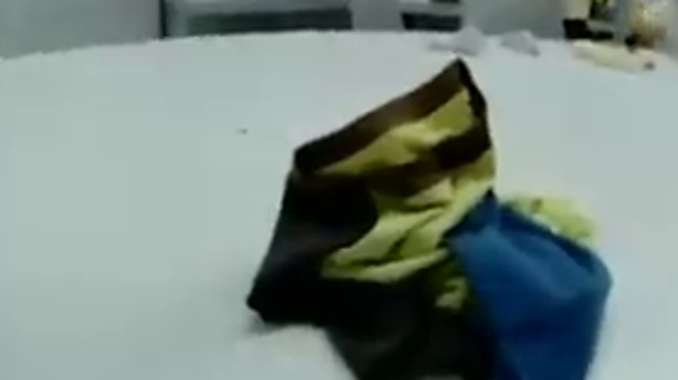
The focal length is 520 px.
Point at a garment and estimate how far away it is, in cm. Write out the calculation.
Pixel: (430, 281)
Edges: (293, 162), (599, 320)
Size in the image = √((599 - 293)² + (320 - 162)²) = 344 px
Actual size ≈ 19.5 cm
Distance = focal length × actual size / size in the image = 520 × 19.5 / 344 = 29.5 cm
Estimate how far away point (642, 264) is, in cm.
37.3
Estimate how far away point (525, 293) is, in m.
0.26
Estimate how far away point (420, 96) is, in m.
0.31
